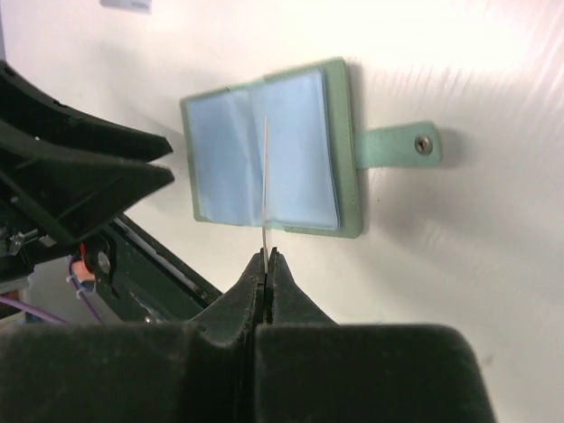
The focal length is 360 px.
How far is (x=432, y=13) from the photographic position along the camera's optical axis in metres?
0.169

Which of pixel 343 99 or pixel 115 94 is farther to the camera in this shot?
pixel 115 94

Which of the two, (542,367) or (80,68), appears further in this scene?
(80,68)

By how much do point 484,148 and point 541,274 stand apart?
65 millimetres

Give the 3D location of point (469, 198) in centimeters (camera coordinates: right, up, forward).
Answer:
(9.4, 0.7, 17.6)

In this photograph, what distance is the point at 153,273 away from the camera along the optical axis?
0.398m

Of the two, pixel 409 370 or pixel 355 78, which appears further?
pixel 355 78

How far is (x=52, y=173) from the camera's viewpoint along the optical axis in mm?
223

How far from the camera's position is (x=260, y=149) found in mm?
247

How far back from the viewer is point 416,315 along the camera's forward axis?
0.208m

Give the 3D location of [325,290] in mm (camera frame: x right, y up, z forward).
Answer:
(30, -55, 247)

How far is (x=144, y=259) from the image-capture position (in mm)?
403

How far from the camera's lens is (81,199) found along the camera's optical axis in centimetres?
24.0

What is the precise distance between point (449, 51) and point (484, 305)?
0.129 m

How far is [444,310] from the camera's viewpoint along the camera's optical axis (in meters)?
0.197

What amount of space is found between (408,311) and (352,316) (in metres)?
0.041

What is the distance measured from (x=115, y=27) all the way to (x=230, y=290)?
13.41 inches
